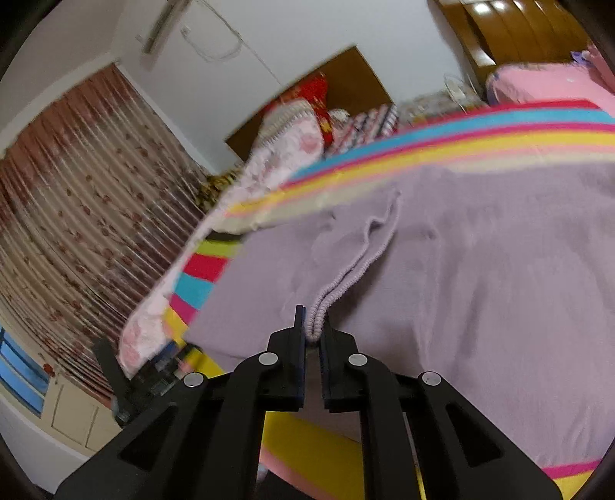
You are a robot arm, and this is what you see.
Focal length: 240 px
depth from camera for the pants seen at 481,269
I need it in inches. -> About 5.8 inches.
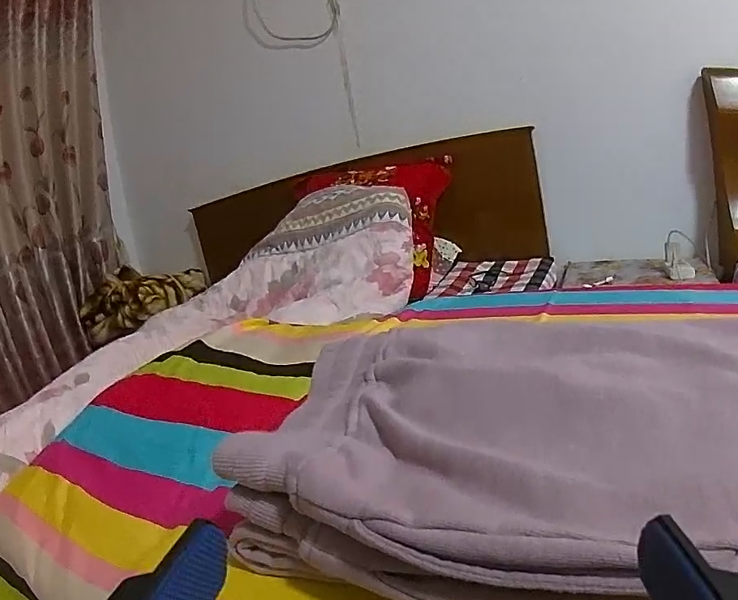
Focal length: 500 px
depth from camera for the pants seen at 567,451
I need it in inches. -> About 7.9 inches.
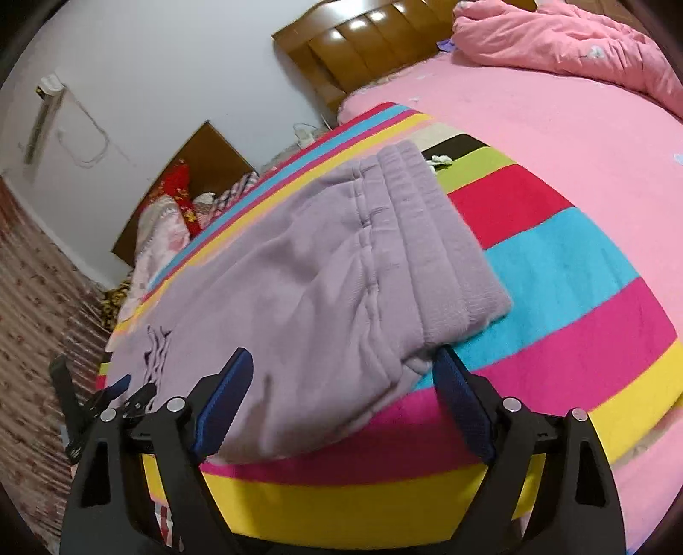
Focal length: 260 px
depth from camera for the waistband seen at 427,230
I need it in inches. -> About 5.3 inches.
